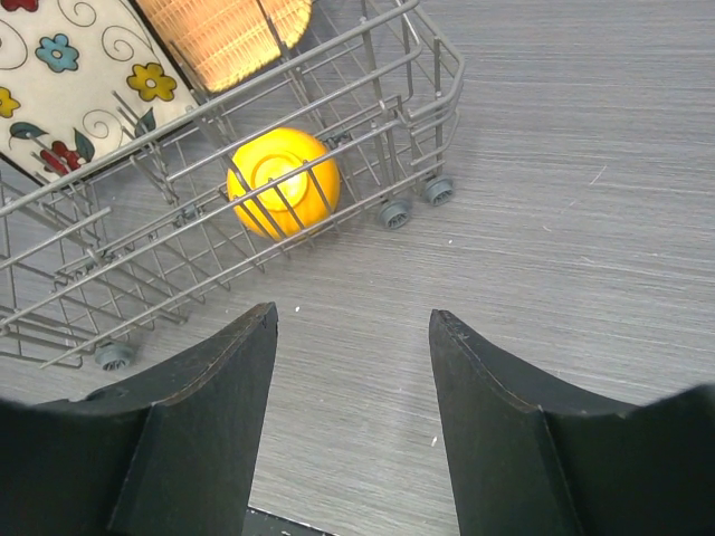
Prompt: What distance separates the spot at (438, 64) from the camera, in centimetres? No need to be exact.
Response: 37 centimetres

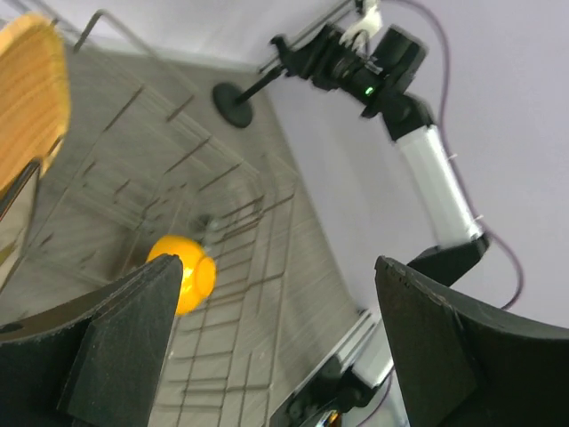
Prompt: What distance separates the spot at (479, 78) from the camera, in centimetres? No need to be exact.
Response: 69 centimetres

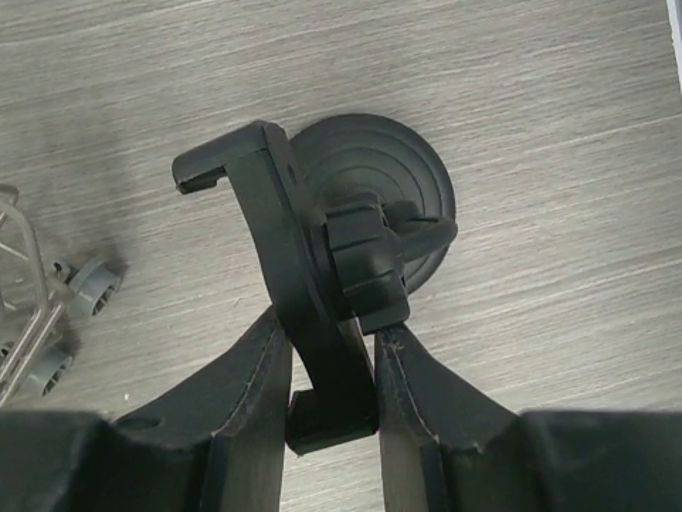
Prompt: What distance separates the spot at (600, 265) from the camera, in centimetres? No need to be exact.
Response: 34 centimetres

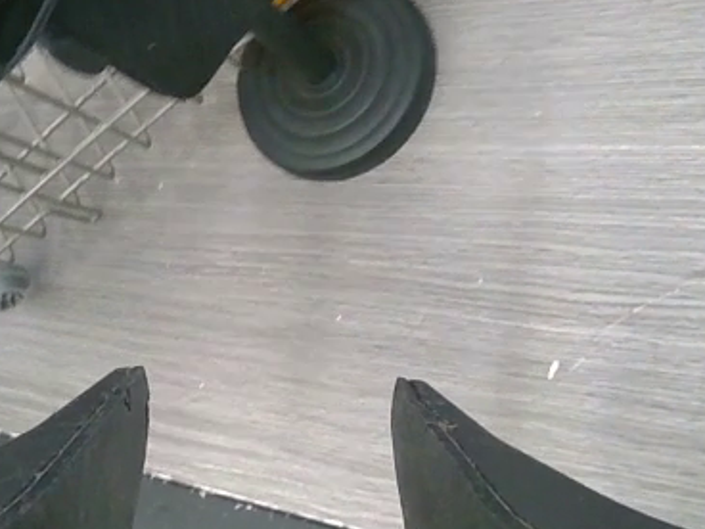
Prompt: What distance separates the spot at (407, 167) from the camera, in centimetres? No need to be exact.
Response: 39 centimetres

